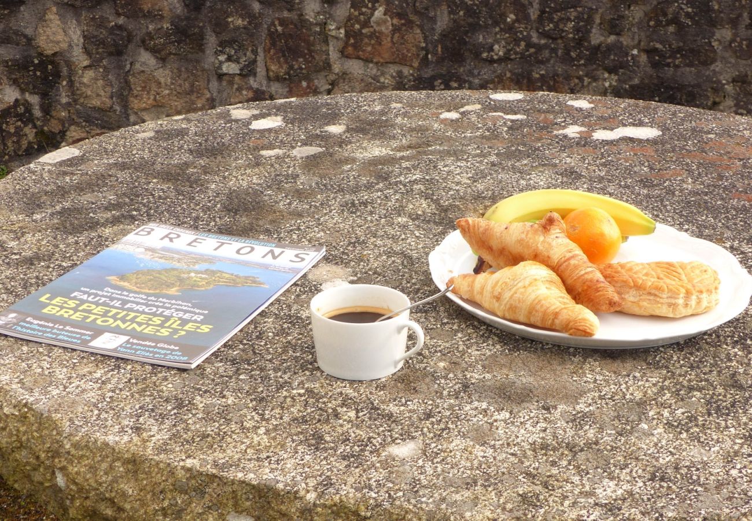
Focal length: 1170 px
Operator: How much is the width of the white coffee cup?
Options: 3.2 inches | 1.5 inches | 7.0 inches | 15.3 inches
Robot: 3.2 inches
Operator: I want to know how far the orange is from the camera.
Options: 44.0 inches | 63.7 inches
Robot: 44.0 inches
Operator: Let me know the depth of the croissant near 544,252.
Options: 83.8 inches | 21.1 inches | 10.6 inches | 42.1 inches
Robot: 42.1 inches
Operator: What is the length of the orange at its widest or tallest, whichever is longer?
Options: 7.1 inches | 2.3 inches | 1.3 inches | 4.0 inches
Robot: 2.3 inches
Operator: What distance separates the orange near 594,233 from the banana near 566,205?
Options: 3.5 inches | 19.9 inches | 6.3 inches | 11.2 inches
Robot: 3.5 inches
